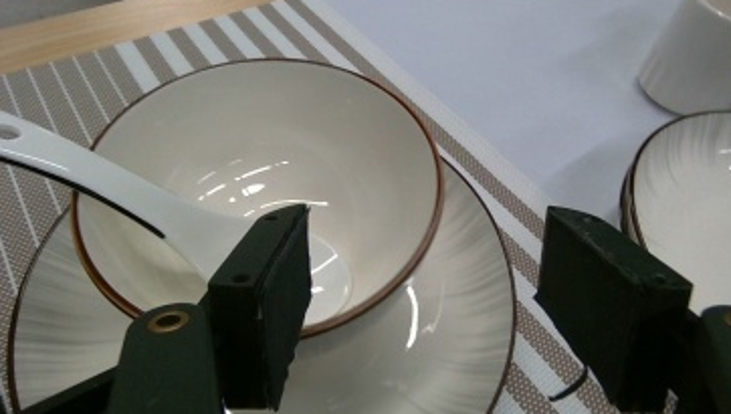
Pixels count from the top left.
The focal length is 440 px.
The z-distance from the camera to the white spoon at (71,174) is 13.1 centimeters.
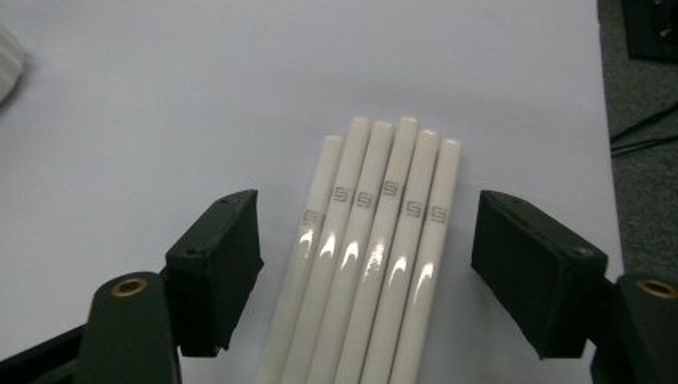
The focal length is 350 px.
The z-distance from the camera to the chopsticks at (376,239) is 10.7 centimeters.
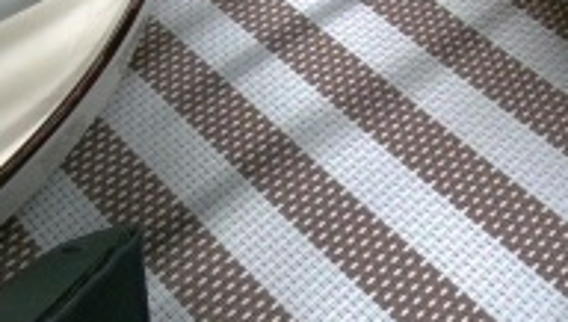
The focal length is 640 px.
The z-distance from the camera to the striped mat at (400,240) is 10.6 centimeters.
